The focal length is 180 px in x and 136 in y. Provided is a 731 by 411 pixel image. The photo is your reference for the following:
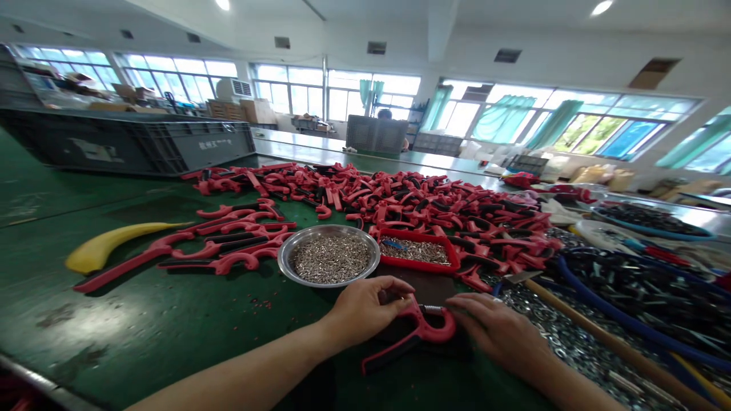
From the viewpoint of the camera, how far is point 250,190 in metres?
0.640

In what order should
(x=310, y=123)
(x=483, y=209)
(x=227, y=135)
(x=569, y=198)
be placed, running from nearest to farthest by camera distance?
1. (x=483, y=209)
2. (x=227, y=135)
3. (x=569, y=198)
4. (x=310, y=123)

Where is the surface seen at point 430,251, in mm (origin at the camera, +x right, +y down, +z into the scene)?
(141, 136, 422)

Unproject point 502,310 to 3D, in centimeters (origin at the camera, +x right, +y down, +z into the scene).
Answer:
(16.5, 17.1, 22.3)

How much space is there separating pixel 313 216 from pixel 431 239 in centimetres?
33.9

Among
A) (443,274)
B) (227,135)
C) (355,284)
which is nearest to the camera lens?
(355,284)

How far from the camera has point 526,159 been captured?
492.5 cm

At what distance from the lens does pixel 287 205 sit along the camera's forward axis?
575 millimetres

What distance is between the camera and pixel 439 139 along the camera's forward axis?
5084mm

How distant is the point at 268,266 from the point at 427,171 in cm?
576.1

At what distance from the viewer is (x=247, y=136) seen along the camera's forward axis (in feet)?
3.278

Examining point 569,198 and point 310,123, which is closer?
point 569,198

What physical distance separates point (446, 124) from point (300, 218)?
20.677 feet

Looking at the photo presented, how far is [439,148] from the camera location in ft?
17.060

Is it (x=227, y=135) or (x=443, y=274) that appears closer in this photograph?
(x=443, y=274)

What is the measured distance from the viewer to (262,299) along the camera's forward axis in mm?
282

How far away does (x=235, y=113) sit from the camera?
200.63 inches

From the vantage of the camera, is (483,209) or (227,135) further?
(227,135)

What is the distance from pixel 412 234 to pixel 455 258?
0.379 feet

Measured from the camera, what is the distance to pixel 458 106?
4.896 metres

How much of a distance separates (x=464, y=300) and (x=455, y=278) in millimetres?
135

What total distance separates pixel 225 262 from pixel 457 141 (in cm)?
640.1

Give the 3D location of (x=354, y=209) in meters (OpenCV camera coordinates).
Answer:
(-0.053, 0.007, 0.597)
